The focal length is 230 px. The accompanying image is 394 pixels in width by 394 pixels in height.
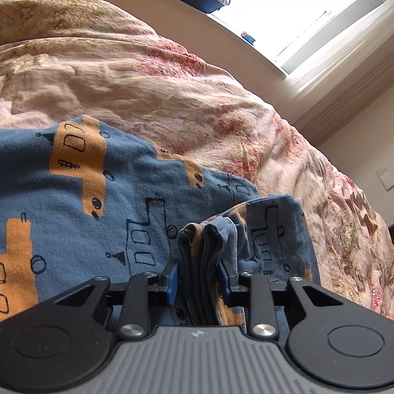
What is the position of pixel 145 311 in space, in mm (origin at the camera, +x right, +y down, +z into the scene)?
(-18, 40, 71)

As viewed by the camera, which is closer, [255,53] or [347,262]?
[347,262]

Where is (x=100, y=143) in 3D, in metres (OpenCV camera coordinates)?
(-0.073, -0.042, 0.157)

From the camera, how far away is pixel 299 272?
20.6cm

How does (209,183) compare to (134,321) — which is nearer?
(134,321)

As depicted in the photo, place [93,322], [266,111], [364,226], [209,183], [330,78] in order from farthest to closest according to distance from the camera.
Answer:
1. [330,78]
2. [364,226]
3. [266,111]
4. [209,183]
5. [93,322]

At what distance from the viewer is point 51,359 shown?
0.127ft

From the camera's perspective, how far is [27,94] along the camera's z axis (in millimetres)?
139

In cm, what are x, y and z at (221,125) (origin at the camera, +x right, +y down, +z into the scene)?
(3.2, -9.4, 28.3)

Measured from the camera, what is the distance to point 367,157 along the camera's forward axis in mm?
1190

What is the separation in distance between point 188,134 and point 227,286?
0.184 meters

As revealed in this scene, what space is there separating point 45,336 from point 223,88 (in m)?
0.378

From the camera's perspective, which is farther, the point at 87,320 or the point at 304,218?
the point at 304,218

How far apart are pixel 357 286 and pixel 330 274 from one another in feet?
0.515

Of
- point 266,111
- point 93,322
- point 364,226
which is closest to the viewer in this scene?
point 93,322

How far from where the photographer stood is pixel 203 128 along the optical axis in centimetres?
26.2

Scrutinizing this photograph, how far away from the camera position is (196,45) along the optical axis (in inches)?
51.01

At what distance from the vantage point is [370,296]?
365 millimetres

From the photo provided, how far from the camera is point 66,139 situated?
0.136 meters

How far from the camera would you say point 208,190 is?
0.660 ft

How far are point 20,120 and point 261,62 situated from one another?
5.477 ft

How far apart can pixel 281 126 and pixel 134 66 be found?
1.047 ft

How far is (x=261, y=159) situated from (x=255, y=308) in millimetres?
259
